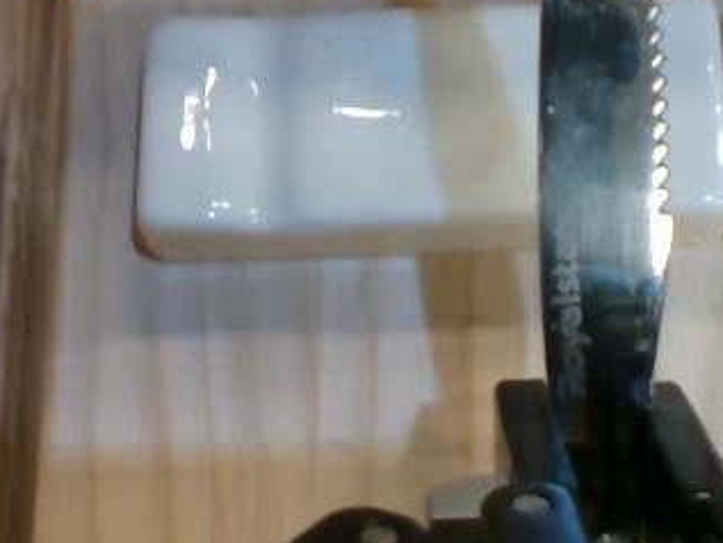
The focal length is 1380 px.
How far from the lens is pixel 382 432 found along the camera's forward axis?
25.4cm

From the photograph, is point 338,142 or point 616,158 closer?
point 616,158

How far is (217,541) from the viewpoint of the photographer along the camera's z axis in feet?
0.83

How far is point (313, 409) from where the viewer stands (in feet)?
0.84

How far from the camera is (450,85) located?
0.25m

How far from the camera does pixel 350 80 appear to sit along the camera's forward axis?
0.25m

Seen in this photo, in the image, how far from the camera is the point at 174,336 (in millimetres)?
258

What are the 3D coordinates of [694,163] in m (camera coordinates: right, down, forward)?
(0.058, -0.019, 0.242)

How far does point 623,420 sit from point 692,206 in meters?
0.08

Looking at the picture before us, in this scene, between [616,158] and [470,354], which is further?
[470,354]

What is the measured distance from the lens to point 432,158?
243 mm

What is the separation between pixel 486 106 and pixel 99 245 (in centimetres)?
7.8

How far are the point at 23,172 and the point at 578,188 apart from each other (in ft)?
0.22

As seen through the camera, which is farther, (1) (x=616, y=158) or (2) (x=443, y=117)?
(2) (x=443, y=117)

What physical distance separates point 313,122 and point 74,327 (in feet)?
0.20

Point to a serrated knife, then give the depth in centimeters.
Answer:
(598, 131), 17.1 centimeters

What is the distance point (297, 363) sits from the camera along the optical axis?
0.26 metres

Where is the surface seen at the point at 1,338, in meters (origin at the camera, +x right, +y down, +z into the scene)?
(-0.039, 0.007, 0.151)
